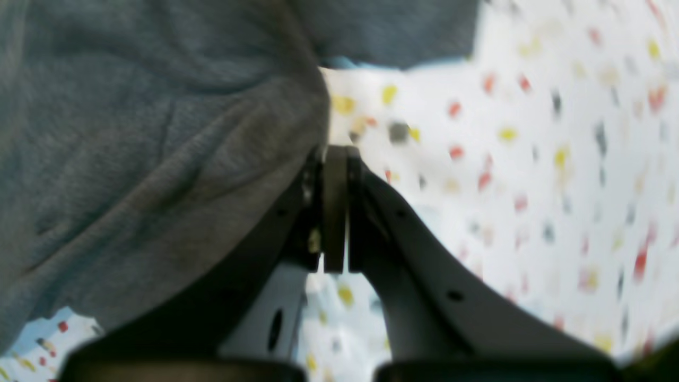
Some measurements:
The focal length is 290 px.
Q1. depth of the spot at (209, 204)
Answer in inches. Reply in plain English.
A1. The spot at (209, 204) has a depth from the camera of 6.6 inches.

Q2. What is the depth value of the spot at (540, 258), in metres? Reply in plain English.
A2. The distance between the lens and the spot at (540, 258) is 0.172 metres.

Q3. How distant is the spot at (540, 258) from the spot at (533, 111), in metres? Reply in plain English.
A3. The direct distance between the spot at (533, 111) and the spot at (540, 258) works out to 0.086 metres.

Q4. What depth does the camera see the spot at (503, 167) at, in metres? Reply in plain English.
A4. The spot at (503, 167) sits 0.168 metres from the camera.

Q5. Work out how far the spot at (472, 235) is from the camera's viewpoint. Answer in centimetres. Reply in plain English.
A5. The camera sees the spot at (472, 235) at a depth of 17.3 centimetres.

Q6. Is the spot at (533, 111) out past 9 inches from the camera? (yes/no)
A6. no

